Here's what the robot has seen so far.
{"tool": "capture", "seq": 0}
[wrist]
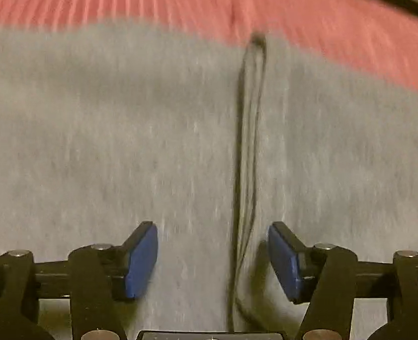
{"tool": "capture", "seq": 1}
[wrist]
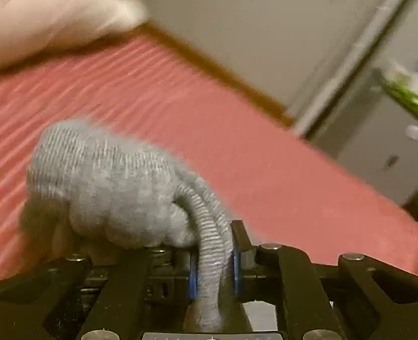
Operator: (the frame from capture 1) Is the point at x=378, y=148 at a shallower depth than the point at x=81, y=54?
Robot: No
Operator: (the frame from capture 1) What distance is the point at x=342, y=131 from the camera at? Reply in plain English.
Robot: Approximately 161.4 cm.
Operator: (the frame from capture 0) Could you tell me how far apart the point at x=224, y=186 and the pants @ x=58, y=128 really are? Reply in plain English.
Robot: 10.7 cm or so.
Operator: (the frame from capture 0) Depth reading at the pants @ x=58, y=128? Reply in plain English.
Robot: Approximately 22.1 cm.
